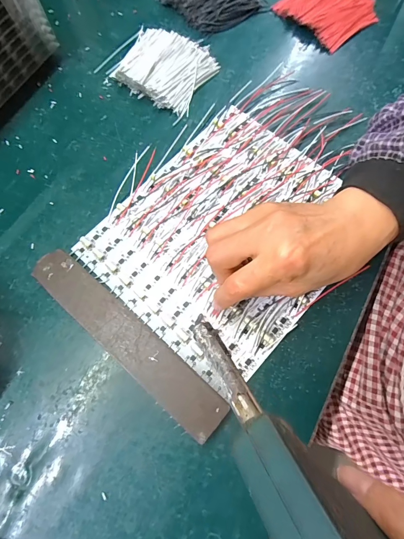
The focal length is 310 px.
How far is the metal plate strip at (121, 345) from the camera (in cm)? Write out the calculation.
Endpoints: (45, 256), (217, 428)
Physical size ≈ 20.3 cm
Size in the image = √((217 − 45)² + (428 − 256)²) = 243 px
Distance = focal length × physical size ÷ size in the image = 310 × 20.3 ÷ 243 = 25.9 cm
